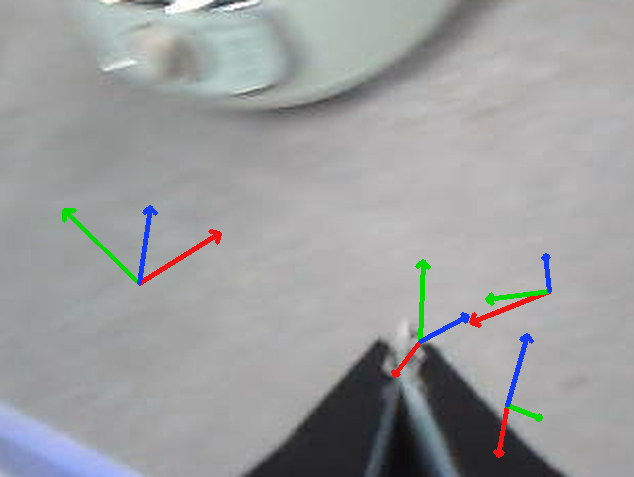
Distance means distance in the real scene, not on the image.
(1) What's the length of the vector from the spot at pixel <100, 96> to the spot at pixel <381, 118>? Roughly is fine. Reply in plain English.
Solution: Approximately 18 centimetres.
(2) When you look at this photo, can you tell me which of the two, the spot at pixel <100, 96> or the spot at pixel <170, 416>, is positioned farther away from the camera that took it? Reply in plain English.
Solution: The spot at pixel <100, 96> is more distant.
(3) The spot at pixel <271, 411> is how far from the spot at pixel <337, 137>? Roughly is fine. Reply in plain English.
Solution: About 16 centimetres, straight-line.
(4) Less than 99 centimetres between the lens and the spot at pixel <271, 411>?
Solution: Yes.
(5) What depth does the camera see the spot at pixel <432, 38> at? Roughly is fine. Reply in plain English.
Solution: That's 55 centimetres.
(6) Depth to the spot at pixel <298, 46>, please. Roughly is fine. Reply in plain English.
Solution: Maybe 47 centimetres.
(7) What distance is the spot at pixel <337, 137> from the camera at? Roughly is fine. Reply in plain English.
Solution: Somewhere near 54 centimetres.
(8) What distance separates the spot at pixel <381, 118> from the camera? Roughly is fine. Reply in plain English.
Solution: About 53 centimetres from the camera.
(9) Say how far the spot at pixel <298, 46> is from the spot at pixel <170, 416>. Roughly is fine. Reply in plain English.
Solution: Best guess: 20 centimetres.
